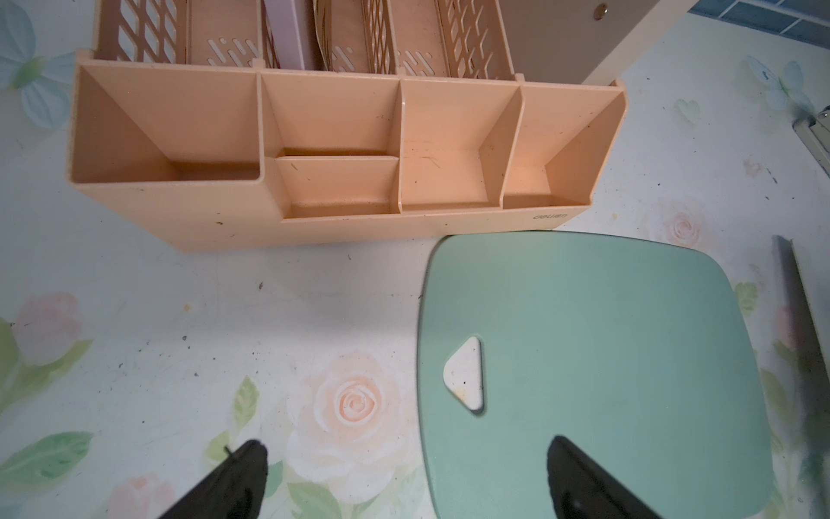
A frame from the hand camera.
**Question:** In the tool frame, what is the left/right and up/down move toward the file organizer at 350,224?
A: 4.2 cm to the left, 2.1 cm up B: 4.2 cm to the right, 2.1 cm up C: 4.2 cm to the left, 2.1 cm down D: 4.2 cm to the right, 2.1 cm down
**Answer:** A

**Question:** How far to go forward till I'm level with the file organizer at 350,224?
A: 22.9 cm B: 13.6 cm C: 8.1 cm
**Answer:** B

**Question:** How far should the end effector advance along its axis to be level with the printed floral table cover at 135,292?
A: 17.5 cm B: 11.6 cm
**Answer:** B

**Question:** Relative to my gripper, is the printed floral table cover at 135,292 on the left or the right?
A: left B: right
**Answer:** A

